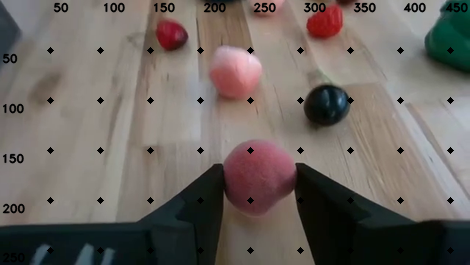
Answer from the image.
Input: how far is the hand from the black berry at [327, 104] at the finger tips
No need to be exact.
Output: Something like 2 in.
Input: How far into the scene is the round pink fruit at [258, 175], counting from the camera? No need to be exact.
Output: 4 in, roughly.
